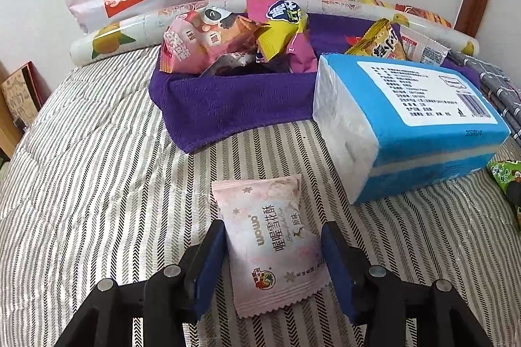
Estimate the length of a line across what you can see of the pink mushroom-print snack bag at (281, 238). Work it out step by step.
True size ≈ 4.4 cm
Endpoints: (228, 249), (312, 233)
Apparent size = √((312 - 228)² + (249 - 233)²) = 86 px
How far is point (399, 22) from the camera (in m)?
0.316
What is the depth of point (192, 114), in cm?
15.4
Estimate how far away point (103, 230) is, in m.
0.118
